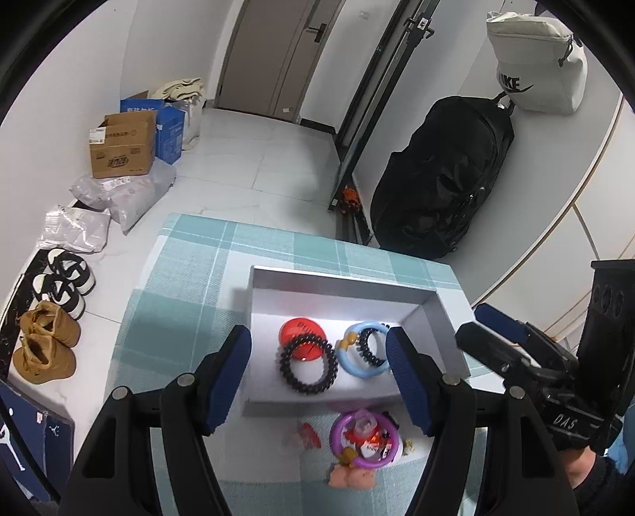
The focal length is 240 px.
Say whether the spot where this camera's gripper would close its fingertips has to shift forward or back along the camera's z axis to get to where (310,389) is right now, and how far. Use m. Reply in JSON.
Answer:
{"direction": "forward", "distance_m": 0.048}

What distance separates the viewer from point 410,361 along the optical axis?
0.082 m

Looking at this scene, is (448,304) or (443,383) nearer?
(443,383)

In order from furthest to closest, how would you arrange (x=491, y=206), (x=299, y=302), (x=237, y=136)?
(x=237, y=136) → (x=491, y=206) → (x=299, y=302)

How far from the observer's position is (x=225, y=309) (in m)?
0.207

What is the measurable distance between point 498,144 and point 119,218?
111.8 cm

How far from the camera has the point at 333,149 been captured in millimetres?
1829

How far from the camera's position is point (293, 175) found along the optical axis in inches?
50.97

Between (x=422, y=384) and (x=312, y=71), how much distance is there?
7.857 feet

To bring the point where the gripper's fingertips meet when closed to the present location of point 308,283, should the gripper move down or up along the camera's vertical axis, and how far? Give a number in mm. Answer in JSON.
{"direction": "up", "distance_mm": 25}

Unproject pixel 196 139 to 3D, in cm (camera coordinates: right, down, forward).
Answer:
(-74.8, -82.0, 122.4)

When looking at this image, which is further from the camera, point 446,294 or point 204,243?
point 446,294

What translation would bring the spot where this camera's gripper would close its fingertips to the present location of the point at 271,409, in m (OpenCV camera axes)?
(-0.028, 0.052, 0.003)

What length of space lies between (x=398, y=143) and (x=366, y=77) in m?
1.056

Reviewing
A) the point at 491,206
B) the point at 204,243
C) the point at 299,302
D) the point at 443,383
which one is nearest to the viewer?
the point at 443,383

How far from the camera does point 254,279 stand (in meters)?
0.181

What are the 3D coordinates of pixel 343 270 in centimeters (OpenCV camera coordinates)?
(3.2, -0.1, 29.5)

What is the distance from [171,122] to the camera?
2.670 feet

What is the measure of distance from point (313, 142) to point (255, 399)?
2.009m

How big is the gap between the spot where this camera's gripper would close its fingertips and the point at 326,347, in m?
0.077

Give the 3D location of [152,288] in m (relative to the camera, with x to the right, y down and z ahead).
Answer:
(-0.150, 0.016, 0.188)

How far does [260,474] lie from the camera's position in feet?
0.409

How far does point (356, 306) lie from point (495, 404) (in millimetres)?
173

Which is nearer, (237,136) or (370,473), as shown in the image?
(370,473)

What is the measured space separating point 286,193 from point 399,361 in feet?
3.768

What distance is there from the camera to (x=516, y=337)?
154 mm

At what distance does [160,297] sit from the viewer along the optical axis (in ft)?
0.610
